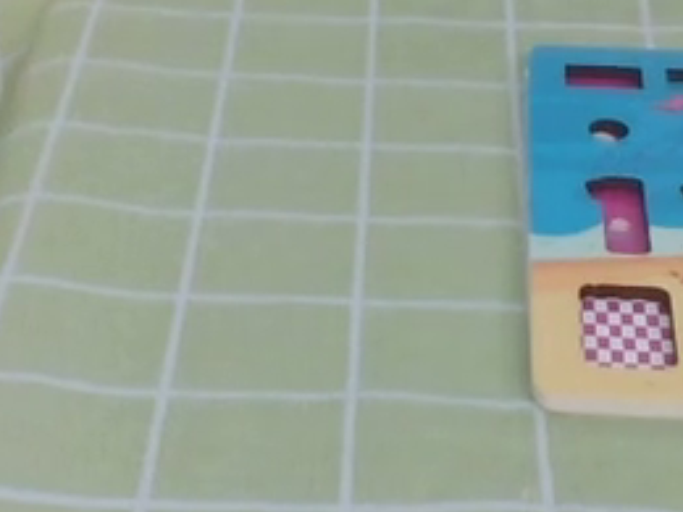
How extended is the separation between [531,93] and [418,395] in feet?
0.512

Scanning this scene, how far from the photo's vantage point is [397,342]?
1.409ft

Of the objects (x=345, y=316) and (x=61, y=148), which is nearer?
(x=345, y=316)

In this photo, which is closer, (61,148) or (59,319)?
(59,319)

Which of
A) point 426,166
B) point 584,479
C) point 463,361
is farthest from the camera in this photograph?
point 426,166

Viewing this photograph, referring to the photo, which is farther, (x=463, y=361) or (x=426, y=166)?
(x=426, y=166)

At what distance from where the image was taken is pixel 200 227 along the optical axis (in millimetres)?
477

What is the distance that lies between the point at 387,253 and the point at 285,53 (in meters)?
0.127

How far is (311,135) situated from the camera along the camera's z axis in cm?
52.1

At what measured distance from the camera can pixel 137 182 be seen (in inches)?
19.57

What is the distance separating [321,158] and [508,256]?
78mm

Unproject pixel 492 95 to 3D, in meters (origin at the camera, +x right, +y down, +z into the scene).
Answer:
(0.051, -0.054, 0.541)

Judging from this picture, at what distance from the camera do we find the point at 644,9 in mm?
593

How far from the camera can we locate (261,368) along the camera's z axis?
16.56 inches

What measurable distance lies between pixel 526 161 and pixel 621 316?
0.285 ft

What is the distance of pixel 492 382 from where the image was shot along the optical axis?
415mm

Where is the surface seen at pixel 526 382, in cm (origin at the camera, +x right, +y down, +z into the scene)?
(4.8, 3.3, 41.5)

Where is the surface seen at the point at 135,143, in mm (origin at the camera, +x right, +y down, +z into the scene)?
(-65, -36, 516)

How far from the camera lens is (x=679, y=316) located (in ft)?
1.416

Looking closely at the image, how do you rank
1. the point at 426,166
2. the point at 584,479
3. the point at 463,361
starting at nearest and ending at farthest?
the point at 584,479 < the point at 463,361 < the point at 426,166

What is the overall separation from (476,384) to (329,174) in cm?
11.2

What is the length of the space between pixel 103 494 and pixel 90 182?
5.57 inches

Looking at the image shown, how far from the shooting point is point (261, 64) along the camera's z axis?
55.9 cm
